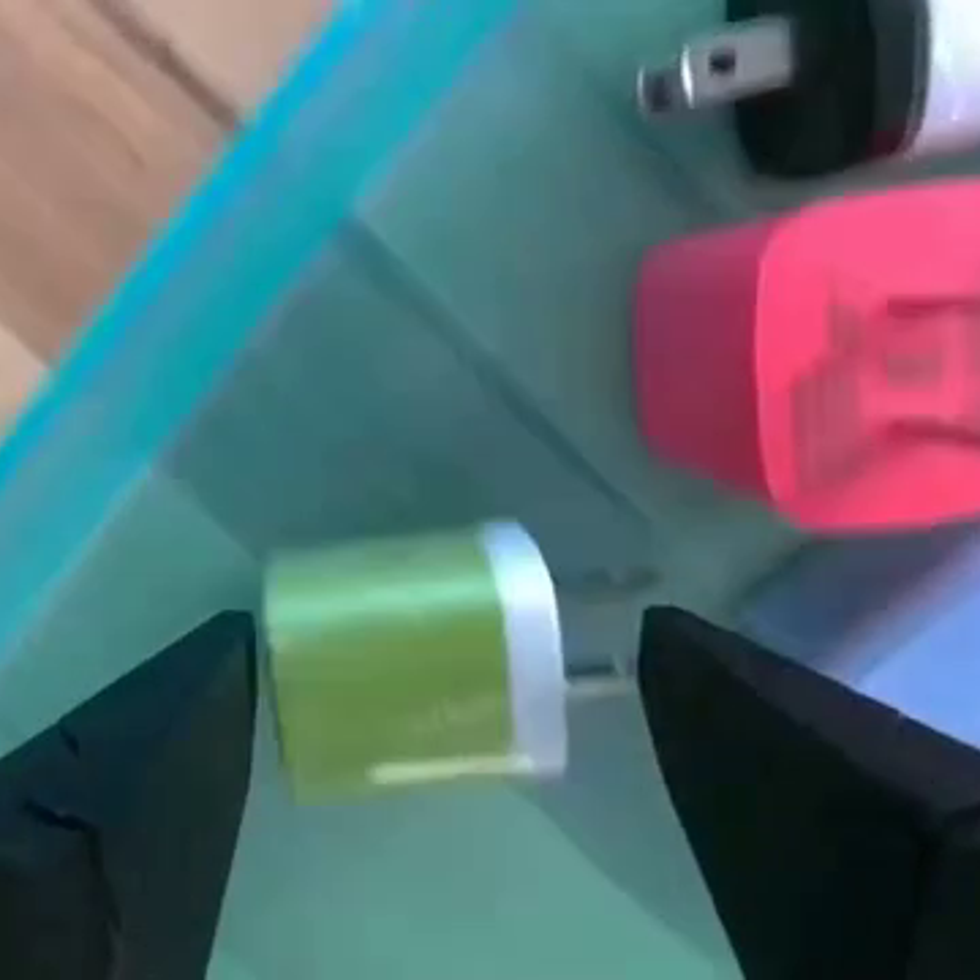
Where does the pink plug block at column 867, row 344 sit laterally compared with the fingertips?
39 mm to the right
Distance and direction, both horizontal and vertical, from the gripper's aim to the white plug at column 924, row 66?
47 mm to the right and 65 mm up
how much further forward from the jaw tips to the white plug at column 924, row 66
Around 7 mm
